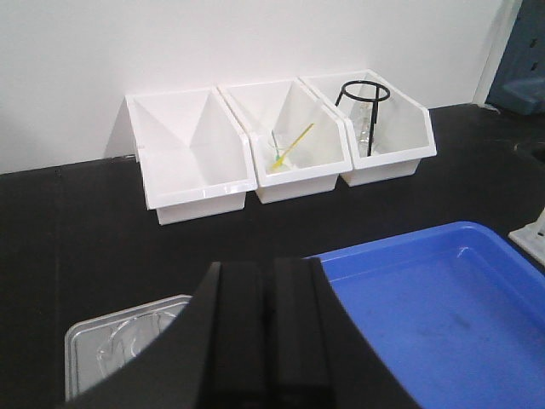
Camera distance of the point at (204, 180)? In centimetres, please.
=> Looks like 69.6 cm.
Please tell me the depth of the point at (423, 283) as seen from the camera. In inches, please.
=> That's 21.3 in.
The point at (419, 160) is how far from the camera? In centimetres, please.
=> 71.4 cm.
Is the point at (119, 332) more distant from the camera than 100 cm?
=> No.
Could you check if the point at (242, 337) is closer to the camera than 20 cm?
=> Yes.
